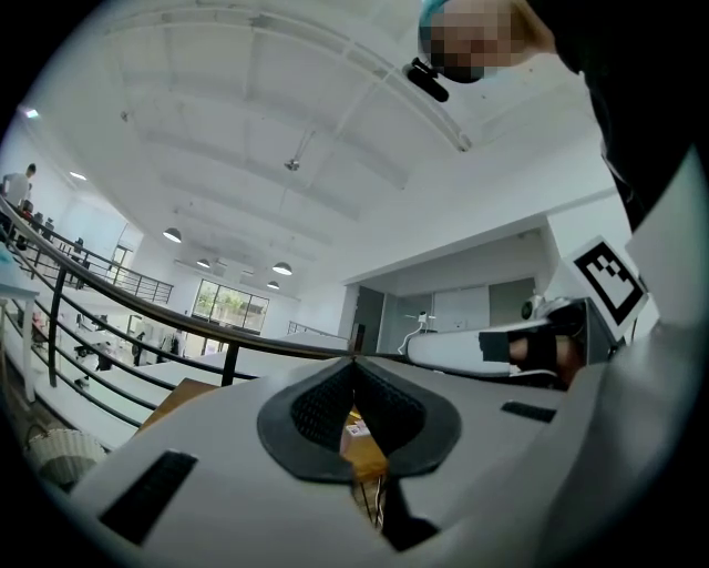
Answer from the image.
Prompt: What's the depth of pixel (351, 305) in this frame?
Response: 4.01 meters

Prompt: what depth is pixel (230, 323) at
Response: 6.17 meters

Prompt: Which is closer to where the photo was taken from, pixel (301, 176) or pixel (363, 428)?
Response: pixel (363, 428)

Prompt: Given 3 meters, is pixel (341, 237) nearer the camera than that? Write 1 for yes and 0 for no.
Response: 0

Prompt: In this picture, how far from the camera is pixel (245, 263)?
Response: 6.08 meters

